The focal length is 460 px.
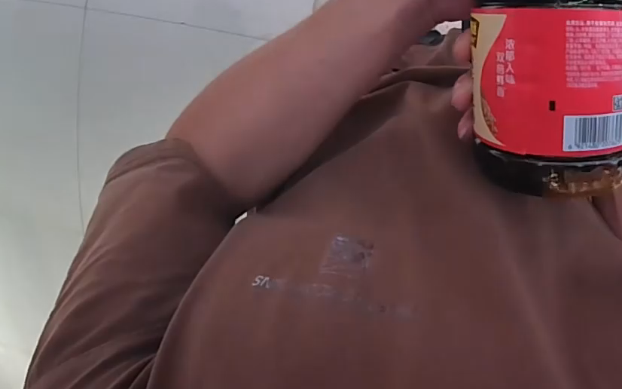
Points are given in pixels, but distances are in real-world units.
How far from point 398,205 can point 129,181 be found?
0.169 meters

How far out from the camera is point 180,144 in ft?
1.023

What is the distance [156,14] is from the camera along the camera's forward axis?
137.9cm

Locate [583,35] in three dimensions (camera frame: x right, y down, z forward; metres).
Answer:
(0.117, -0.072, 0.170)

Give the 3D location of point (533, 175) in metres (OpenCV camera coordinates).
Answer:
(0.109, -0.009, 0.209)

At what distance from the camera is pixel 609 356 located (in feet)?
0.560

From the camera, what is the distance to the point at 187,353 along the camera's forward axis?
17.2 centimetres

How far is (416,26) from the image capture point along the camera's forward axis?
286 mm

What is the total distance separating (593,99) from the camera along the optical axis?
180 mm

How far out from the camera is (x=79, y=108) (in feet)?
5.369

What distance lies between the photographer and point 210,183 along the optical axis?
1.014 ft

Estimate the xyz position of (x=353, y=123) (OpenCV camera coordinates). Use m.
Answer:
(0.035, -0.059, 0.385)

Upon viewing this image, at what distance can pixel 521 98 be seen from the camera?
0.199 metres
